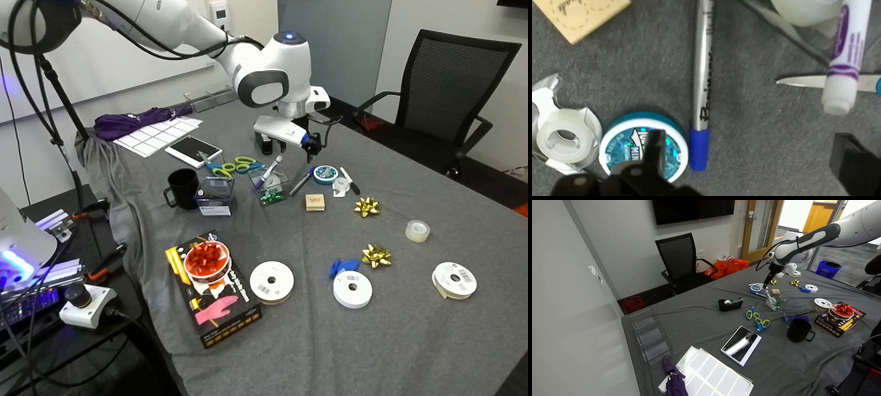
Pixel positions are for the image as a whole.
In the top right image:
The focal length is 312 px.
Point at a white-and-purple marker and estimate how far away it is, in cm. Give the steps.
Position in the image: (853, 31)
Edge pixels: (838, 32), (865, 37)
Size in pixels = sqrt((865 - 838)**2 + (37 - 32)**2) = 27 px
True size ~ 1.3 cm
Depth = focal length * true size / size in pixels = 312 * 1.3 / 27 = 15.0 cm
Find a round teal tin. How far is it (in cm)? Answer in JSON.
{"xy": [618, 147], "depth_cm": 27.1}
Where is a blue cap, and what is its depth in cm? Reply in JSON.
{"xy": [699, 150], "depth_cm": 28.6}
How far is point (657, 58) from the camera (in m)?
0.250
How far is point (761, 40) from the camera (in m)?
0.247
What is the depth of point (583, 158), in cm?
27.6
